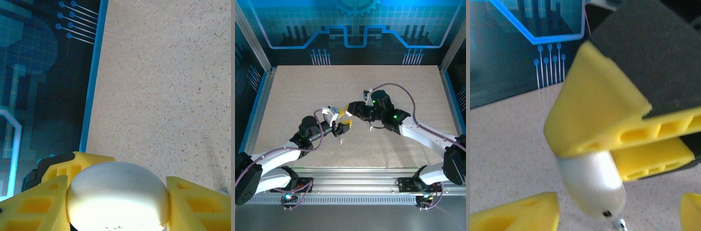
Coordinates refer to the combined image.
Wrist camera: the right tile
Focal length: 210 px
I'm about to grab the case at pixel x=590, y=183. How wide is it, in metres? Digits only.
0.020

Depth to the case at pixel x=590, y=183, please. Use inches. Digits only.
2.9

